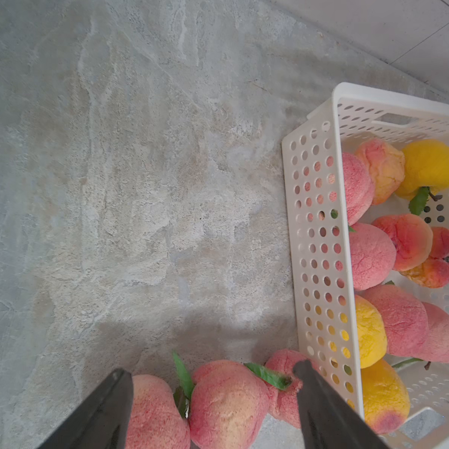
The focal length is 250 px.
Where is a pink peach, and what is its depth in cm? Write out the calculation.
Position in the image: (373, 250)
Edge pixels: (370, 225), (375, 284)
Size in the image = √((375 − 370)² + (284 − 225)²) = 59 px
Actual size ≈ 5.7 cm
Depth = focal length × actual size / size in the image = 250 × 5.7 / 59 = 24.2 cm
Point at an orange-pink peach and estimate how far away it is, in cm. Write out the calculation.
Position in the image: (230, 396)
Edge pixels: (190, 404), (269, 404)
Size in the image = 269 − 190 = 79 px
Actual size ≈ 6.3 cm
Depth = focal length × actual size / size in the image = 250 × 6.3 / 79 = 19.9 cm
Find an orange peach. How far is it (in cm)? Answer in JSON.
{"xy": [405, 228], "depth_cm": 27.9}
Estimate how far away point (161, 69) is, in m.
0.24
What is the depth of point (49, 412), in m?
0.19
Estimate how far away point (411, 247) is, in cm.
27.6
